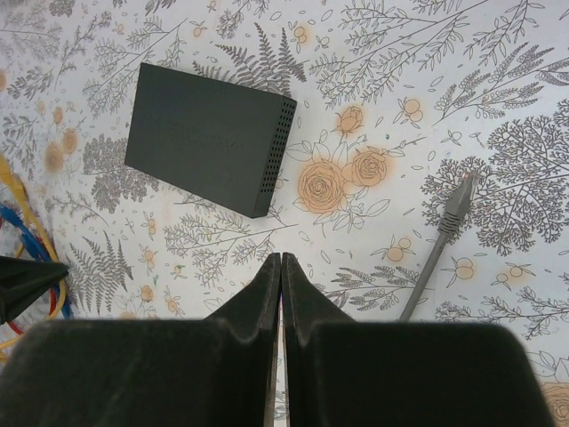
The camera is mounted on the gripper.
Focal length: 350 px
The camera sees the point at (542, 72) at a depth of 8.2 inches.
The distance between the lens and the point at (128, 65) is 14.4 inches.
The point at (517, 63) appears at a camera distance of 8.4 inches.
